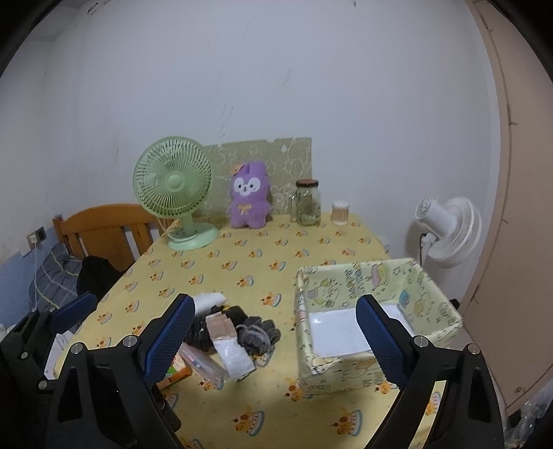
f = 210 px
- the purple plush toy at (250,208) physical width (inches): 4.6
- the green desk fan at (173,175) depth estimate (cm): 45.8
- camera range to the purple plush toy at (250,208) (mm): 670
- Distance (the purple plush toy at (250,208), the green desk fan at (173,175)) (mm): 276
